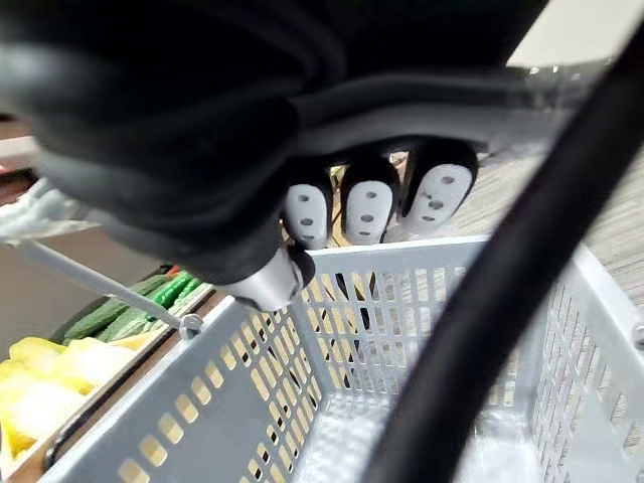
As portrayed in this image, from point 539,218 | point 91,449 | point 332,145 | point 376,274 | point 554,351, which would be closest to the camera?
point 539,218

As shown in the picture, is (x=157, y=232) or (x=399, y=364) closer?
(x=157, y=232)

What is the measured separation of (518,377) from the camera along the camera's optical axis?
26.9 cm

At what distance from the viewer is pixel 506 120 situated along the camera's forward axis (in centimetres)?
6.6

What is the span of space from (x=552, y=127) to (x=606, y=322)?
0.372 ft

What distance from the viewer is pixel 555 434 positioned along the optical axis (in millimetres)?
212

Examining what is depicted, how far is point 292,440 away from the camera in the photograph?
30.8 centimetres

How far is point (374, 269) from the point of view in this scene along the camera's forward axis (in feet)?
0.965

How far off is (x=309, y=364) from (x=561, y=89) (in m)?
0.329

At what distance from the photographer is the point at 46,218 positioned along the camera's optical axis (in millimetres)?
137

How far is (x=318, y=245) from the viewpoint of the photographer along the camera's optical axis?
0.351ft

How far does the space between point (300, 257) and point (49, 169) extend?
7.7 centimetres

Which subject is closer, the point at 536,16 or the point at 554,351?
the point at 536,16

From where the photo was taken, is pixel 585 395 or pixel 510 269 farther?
pixel 585 395

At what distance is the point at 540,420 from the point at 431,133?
0.961ft

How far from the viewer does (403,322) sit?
290 millimetres

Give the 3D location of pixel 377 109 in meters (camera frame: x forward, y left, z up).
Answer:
(0.067, -0.014, 0.032)

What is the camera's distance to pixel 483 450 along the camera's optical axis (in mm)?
274

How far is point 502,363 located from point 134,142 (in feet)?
0.251

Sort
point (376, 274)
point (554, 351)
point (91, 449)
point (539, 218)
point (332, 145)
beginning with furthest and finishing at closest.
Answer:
point (376, 274)
point (554, 351)
point (91, 449)
point (332, 145)
point (539, 218)

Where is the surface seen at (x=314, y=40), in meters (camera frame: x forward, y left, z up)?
(0.052, 0.000, 0.036)

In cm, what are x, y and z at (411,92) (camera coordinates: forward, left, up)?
(6.4, -2.0, 3.4)

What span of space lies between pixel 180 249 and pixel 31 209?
0.399 feet
